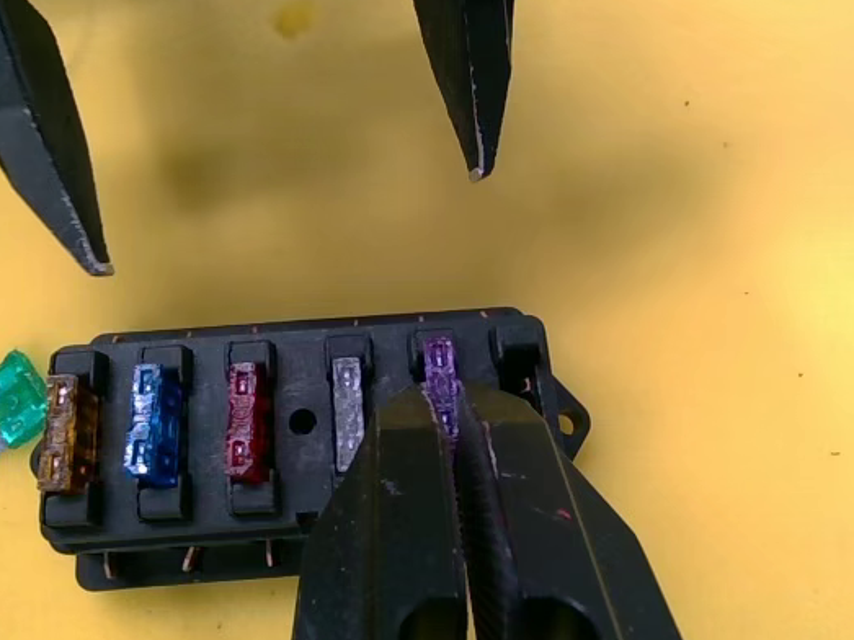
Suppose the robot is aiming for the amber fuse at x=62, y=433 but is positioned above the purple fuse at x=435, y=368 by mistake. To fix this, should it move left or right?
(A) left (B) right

(A) left

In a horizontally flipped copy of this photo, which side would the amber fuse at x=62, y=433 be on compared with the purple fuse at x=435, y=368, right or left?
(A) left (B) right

(B) right

